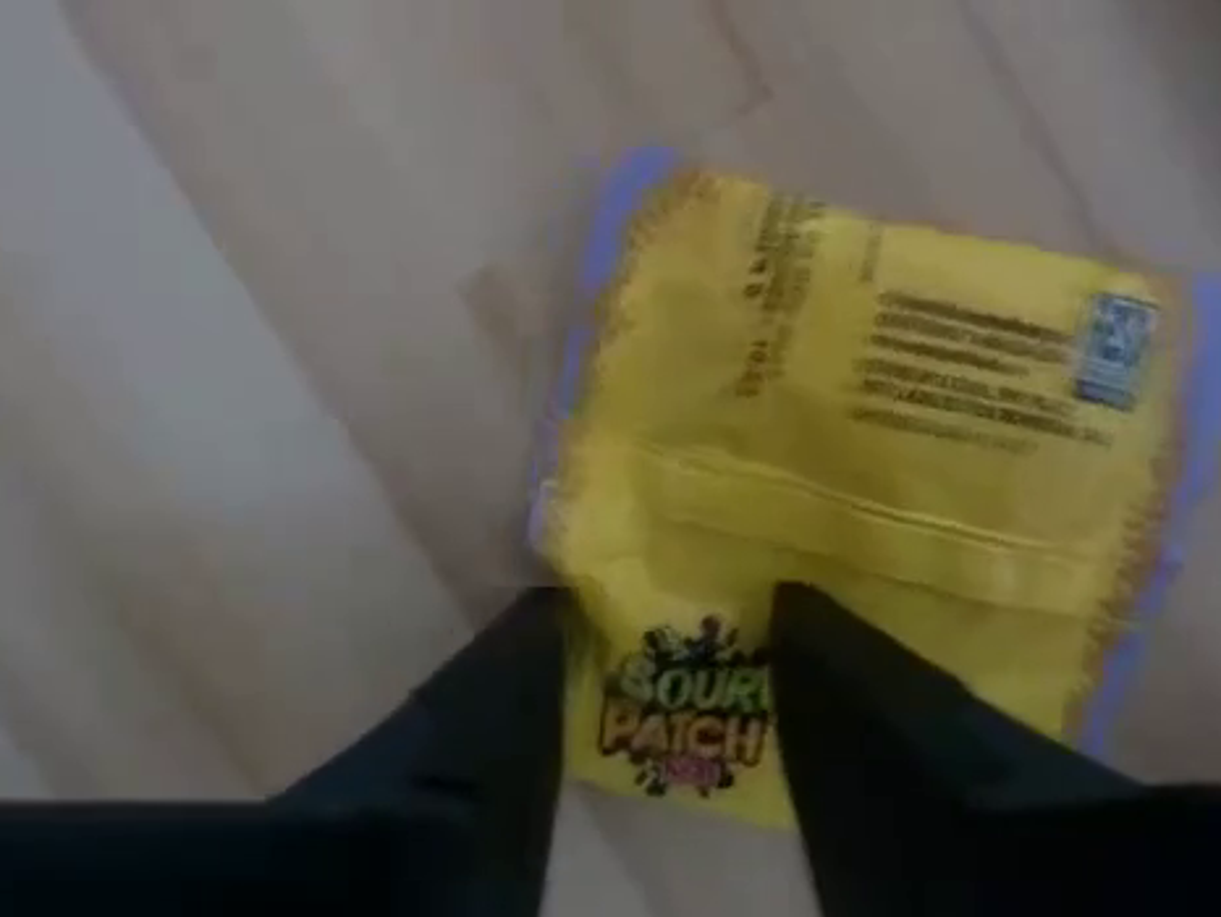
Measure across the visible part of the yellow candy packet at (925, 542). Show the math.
Real size ≈ 7.1 cm
Endpoints: (558, 455), (1139, 594)
Apparent size = √((1139 − 558)² + (594 − 455)²) = 597 px
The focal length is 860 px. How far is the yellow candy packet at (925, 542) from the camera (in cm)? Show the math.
Distance = focal length × real size / apparent size = 860 × 7.1 / 597 = 10.2 cm
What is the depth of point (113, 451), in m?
0.10
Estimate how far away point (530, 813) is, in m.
0.08
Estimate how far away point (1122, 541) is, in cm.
10.0
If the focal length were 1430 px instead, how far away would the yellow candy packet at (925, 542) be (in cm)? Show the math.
Distance = focal length × real size / apparent size = 1430 × 7.1 / 597 = 17.0 cm
